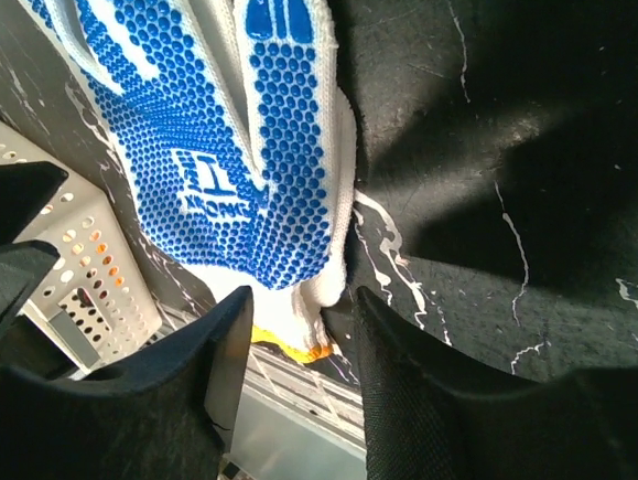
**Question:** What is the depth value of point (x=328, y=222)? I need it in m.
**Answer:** 0.148 meters.

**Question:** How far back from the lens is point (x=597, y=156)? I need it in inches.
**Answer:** 3.7 inches.

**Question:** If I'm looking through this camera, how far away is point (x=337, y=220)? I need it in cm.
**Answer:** 15.1 centimeters.

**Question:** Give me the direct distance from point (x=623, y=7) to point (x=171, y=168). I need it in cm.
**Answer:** 17.3 centimeters.

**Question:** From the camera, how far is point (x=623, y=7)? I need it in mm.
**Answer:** 76 millimeters.

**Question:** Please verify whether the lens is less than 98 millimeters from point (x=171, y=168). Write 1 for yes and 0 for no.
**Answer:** 0

